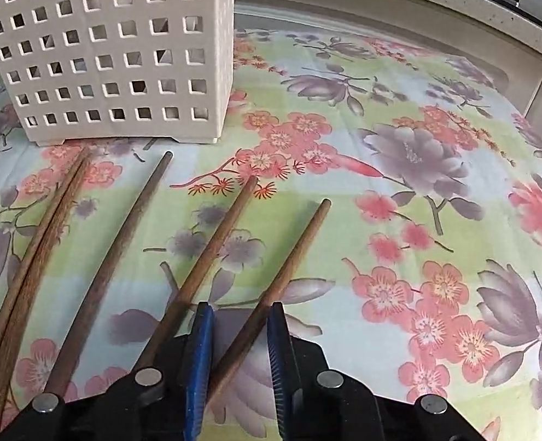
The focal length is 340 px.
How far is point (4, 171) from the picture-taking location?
0.588 feet

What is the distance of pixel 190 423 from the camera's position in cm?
6.4

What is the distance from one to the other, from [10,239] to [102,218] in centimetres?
5.8

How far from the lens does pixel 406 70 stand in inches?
12.39

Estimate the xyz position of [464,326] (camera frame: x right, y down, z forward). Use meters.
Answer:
(0.093, 0.049, 0.135)

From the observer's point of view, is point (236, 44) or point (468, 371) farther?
point (236, 44)

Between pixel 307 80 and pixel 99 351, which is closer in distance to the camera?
pixel 99 351

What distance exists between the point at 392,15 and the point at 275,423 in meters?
0.58

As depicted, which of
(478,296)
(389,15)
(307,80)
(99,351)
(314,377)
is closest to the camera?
(314,377)

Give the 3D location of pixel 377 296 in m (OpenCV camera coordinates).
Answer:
(0.048, 0.033, 0.143)

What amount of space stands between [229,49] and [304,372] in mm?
191

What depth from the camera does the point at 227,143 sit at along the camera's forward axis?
20.4cm

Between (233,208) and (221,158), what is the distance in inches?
1.77

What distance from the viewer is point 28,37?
0.13m

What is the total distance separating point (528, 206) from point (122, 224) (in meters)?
0.27

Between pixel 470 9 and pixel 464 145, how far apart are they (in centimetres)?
33.4

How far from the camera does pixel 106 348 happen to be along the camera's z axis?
117mm

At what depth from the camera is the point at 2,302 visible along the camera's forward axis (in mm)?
122

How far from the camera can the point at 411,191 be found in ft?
0.62

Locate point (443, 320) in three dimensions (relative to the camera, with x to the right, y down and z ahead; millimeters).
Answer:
(81, 45, 137)

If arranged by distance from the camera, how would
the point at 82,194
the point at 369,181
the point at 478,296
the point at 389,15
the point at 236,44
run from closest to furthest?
1. the point at 478,296
2. the point at 82,194
3. the point at 369,181
4. the point at 236,44
5. the point at 389,15

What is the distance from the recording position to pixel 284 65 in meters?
0.29

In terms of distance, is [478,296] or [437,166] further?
[437,166]
